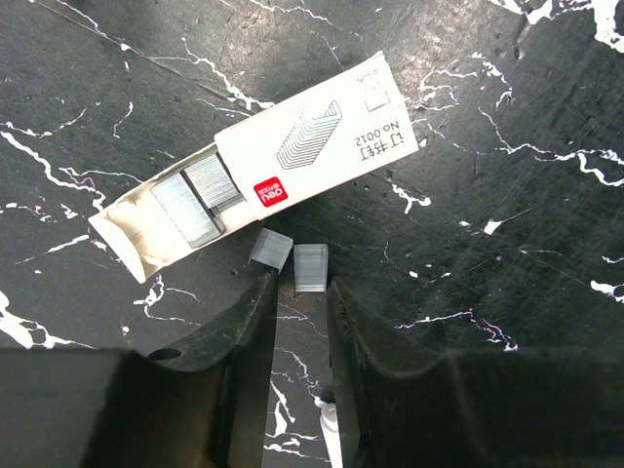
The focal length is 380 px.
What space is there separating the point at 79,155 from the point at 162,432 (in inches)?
4.73

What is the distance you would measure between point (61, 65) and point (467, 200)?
14.4 cm

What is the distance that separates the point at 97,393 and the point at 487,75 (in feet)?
0.450

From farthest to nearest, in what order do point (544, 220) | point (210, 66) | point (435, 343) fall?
point (435, 343), point (544, 220), point (210, 66)

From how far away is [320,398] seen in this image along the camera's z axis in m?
0.173

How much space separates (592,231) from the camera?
14.6 cm

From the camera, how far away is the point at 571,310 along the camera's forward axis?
15.9 centimetres

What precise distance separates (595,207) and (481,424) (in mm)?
150

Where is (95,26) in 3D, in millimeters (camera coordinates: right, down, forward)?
(-64, -64, 115)

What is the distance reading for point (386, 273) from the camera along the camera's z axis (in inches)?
5.91

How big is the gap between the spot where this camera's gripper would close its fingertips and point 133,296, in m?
0.066

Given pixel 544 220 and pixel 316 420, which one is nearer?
pixel 544 220

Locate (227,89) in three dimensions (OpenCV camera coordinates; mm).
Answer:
(-25, -48, 123)

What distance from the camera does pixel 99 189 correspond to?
0.134 metres

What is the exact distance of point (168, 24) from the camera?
116 millimetres

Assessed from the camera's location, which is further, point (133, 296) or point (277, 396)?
point (277, 396)

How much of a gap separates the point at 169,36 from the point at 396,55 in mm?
71

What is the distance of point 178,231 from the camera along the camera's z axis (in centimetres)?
13.4

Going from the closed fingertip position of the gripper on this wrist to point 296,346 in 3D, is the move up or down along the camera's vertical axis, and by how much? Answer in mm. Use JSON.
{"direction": "down", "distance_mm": 28}

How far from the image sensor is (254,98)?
12.4cm

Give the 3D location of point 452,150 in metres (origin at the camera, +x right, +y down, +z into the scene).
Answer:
(0.052, -0.030, 0.133)

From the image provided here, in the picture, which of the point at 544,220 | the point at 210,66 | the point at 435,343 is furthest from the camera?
the point at 435,343

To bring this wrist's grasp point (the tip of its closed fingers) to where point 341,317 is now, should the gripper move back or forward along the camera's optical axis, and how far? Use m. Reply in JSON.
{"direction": "back", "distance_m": 0.050}

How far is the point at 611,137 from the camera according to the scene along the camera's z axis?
5.21 inches

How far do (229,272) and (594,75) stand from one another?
0.143m

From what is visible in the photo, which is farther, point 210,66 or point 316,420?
point 316,420

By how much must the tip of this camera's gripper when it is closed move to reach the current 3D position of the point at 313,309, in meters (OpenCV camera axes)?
(0.005, 0.011, 0.006)
